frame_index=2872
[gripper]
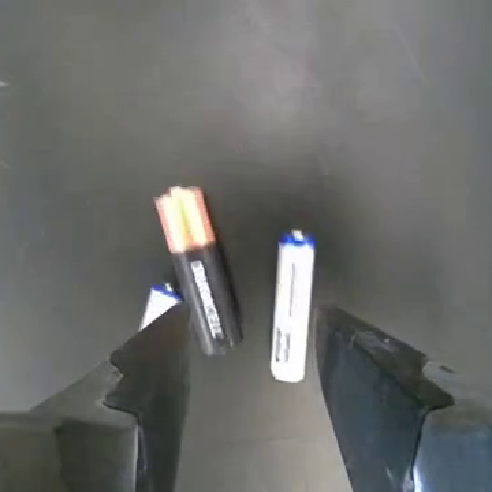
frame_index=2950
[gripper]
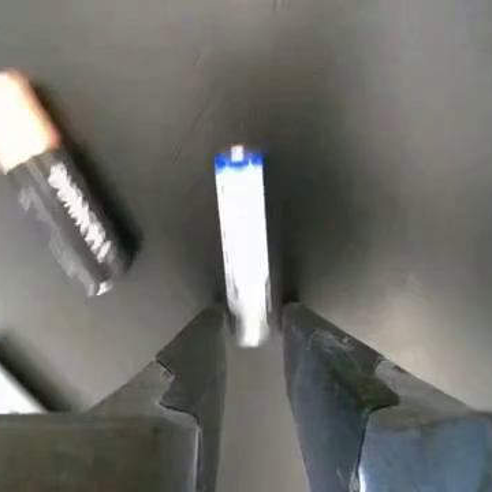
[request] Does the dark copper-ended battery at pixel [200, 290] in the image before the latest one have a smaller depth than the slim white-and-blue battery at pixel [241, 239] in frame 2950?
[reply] No.
